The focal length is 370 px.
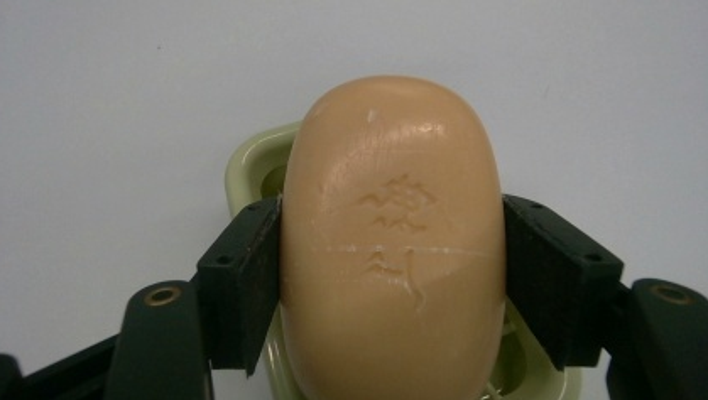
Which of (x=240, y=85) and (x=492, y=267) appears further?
(x=240, y=85)

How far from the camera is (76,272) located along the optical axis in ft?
0.480

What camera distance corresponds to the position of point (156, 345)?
5.4cm

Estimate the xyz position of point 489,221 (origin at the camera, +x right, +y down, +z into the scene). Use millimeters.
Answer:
(31, 5, 83)

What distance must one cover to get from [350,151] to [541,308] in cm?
5.3

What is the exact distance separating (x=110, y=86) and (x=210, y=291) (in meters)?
0.180

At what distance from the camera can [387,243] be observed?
0.254 ft

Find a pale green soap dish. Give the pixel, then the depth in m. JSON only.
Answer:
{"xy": [249, 164], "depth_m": 0.132}

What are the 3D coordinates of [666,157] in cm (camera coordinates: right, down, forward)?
(14.2, -1.9, 16.6)

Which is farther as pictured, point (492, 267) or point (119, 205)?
point (119, 205)

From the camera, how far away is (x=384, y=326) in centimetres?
7.4

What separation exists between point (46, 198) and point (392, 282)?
171 mm

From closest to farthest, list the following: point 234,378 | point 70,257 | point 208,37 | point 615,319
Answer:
1. point 615,319
2. point 234,378
3. point 70,257
4. point 208,37

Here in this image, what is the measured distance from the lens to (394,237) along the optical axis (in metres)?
0.078

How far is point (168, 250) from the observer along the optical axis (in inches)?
5.90

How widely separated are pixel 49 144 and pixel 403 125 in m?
0.184

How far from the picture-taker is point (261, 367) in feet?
0.399

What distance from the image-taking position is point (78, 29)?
21.3cm
